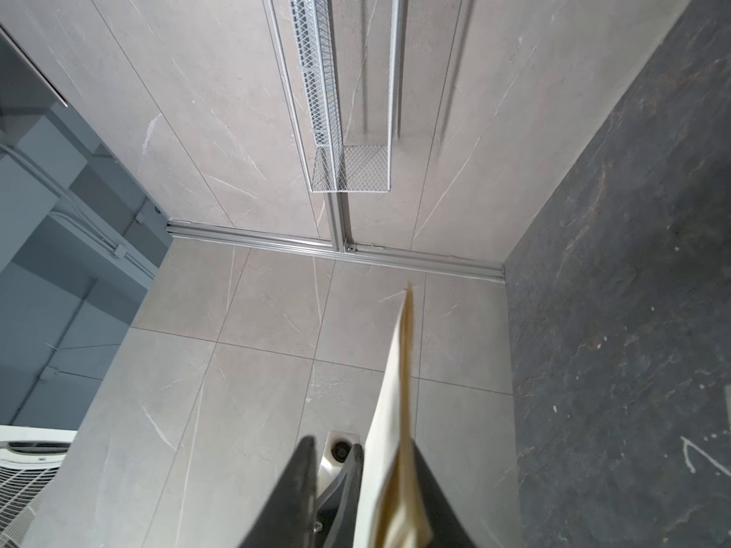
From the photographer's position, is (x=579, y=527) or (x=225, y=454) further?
(x=225, y=454)

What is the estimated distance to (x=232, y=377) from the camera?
2.386 feet

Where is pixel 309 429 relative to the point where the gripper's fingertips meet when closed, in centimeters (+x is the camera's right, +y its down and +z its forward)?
(-12.1, 27.0, 57.9)

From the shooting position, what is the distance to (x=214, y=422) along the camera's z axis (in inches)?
26.91

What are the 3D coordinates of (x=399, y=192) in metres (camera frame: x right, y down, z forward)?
(0.071, -0.163, 0.657)

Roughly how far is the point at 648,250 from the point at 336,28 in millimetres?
455

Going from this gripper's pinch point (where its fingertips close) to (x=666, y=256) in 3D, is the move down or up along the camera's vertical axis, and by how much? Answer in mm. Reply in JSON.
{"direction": "up", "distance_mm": 67}

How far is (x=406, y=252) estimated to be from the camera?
2.749 ft

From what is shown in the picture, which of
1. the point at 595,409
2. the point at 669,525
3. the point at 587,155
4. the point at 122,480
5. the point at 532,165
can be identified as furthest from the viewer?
the point at 122,480

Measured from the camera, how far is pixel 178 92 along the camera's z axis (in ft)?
1.761

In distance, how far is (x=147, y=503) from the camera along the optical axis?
2.022ft

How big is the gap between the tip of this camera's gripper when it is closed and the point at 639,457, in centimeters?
37.0

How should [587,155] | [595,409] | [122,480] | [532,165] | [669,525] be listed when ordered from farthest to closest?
[122,480]
[532,165]
[587,155]
[595,409]
[669,525]

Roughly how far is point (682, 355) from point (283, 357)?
683 mm

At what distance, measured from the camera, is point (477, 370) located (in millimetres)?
721

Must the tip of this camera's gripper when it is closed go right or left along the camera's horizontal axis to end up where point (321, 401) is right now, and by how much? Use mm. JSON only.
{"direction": "left", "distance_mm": 98}

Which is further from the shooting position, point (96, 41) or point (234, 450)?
point (234, 450)

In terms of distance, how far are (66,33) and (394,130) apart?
54.9 cm

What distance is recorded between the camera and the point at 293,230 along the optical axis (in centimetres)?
85.1

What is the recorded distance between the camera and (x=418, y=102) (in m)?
0.486

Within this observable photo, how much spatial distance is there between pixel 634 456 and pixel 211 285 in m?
0.885

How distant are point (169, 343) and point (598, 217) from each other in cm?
91.3

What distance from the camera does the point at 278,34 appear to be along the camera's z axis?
0.433m

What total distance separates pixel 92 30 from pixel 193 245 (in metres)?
0.522

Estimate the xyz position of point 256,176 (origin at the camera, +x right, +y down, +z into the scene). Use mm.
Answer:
(-249, -207, 689)

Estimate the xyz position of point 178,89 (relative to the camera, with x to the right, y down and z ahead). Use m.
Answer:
(-0.330, -0.305, 0.532)

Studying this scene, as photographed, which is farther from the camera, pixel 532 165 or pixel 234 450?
pixel 234 450
